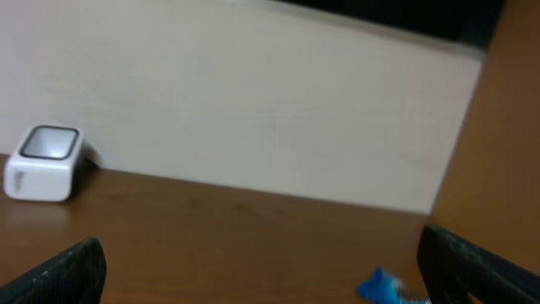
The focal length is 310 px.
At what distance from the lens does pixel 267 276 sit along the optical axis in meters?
0.436

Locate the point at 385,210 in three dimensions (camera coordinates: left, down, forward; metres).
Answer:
(-0.269, 0.137, 0.745)

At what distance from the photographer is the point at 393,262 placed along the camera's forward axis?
21.69 inches

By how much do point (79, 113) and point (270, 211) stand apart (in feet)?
1.327

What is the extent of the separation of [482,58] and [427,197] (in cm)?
32.2

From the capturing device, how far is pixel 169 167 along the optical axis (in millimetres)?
623

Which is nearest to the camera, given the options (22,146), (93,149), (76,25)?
(22,146)

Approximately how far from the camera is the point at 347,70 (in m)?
0.613

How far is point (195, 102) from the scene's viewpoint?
0.585 meters

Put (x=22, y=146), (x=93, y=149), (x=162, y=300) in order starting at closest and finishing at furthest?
(x=162, y=300)
(x=22, y=146)
(x=93, y=149)

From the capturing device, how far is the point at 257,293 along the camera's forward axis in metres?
0.400

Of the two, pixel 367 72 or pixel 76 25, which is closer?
pixel 76 25

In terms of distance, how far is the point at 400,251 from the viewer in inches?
23.12

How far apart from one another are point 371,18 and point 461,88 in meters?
0.247

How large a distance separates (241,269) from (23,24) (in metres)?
0.536

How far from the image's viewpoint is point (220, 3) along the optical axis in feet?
1.748

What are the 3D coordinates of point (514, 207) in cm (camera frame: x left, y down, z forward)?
(-43.5, 9.9, 57.5)

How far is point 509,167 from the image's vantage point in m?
0.594

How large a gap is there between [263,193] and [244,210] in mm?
96

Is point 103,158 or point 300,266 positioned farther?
point 103,158

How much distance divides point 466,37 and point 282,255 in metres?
0.581

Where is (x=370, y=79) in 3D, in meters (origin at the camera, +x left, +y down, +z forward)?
(-0.198, -0.145, 0.627)

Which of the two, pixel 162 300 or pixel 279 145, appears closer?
pixel 162 300
